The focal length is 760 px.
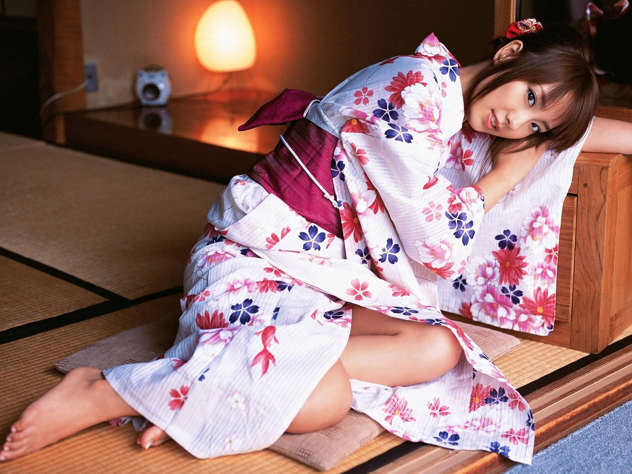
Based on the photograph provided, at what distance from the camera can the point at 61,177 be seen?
10.6 ft

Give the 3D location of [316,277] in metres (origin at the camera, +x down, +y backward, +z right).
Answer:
(0.08, -1.47, 0.00)

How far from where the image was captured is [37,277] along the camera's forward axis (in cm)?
211

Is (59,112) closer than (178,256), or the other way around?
(178,256)

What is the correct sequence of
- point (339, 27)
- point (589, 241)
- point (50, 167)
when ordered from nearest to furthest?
point (589, 241) < point (50, 167) < point (339, 27)

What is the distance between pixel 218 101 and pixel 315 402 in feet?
11.2

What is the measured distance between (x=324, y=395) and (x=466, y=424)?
0.93 ft

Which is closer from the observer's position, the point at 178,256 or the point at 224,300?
the point at 224,300

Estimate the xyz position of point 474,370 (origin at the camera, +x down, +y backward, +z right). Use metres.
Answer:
(0.26, -1.46, 0.31)

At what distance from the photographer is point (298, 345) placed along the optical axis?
50.8 inches

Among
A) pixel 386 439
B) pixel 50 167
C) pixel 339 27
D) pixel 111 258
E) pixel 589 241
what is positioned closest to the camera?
pixel 386 439

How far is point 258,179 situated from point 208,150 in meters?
1.83

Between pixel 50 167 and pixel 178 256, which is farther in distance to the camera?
pixel 50 167

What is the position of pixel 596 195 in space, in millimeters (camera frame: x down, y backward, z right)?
(-90, -1612, 602)

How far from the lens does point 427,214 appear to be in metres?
1.46

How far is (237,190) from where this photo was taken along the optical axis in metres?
1.54

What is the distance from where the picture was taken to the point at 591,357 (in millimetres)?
1663

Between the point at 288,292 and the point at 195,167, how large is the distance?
210cm

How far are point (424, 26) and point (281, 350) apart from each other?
2621 millimetres

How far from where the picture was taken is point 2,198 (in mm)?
2867

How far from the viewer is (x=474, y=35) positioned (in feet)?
11.0

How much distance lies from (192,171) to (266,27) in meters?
1.39

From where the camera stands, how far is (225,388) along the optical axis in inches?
49.2
